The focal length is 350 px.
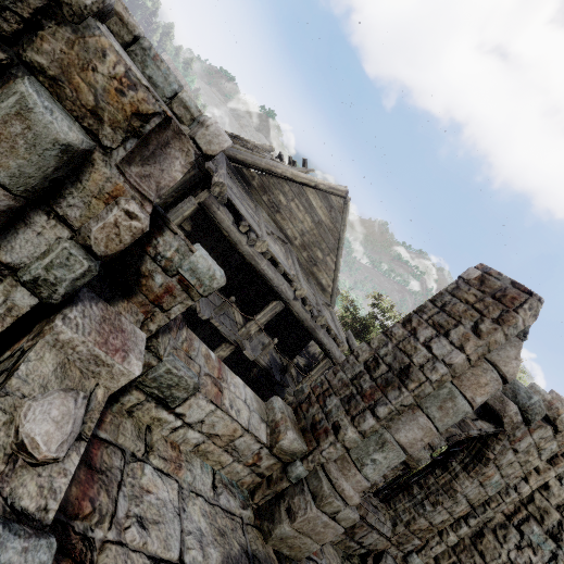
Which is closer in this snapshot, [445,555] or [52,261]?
[52,261]

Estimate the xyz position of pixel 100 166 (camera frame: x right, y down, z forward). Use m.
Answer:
(-1.14, -0.73, 2.11)

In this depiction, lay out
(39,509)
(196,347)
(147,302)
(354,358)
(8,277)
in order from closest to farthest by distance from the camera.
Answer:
(39,509)
(8,277)
(147,302)
(196,347)
(354,358)

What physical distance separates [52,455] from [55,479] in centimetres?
23

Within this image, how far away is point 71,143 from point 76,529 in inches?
121

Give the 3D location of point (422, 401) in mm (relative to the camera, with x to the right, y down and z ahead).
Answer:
(2154, 1834, 5573)

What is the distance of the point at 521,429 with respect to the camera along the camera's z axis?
7.44 m

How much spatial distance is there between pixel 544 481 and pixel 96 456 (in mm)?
9663

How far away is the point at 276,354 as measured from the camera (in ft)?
49.8

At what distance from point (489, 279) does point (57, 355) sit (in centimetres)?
626

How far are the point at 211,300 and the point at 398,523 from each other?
751 centimetres

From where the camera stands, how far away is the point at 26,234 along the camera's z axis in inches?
85.0

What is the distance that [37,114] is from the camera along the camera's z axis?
5.63 ft

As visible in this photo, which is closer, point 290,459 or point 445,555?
point 290,459

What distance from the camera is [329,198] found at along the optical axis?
43.2ft

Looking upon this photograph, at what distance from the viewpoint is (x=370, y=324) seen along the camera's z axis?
22232 millimetres

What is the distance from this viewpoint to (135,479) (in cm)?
381

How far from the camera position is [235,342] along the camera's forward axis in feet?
37.5

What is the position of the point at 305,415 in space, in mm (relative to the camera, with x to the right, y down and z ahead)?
(399, 2296, 6145)

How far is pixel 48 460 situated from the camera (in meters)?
2.10

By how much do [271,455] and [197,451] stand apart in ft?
3.91

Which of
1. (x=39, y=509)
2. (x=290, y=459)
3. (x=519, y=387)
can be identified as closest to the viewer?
(x=39, y=509)
